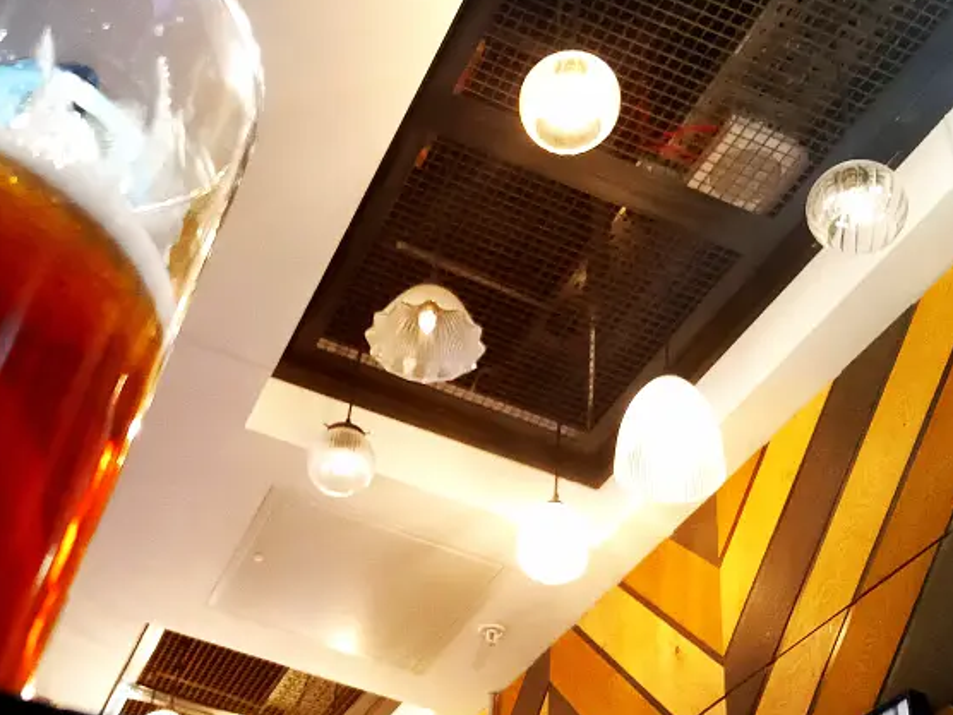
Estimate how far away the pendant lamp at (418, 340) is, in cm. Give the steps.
Edges: (365, 333), (481, 333)
Actual span ~ 23.7 cm
Span in the image = 481 - 365 = 116 px
Focal length ~ 1420 px
Depth = focal length * actual span / span in the image = 1420 * 23.7 / 116 = 290.1 cm
